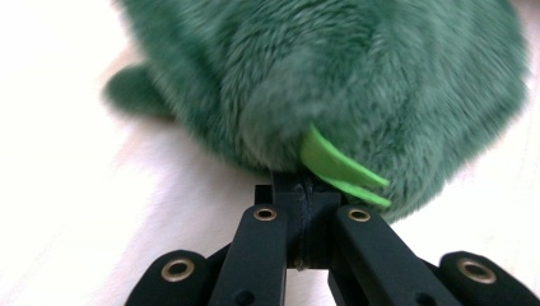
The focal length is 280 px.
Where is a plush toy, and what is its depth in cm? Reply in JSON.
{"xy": [331, 77], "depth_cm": 7.2}
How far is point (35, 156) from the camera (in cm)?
11.2
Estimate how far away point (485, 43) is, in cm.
8.1
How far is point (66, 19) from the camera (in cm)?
14.6
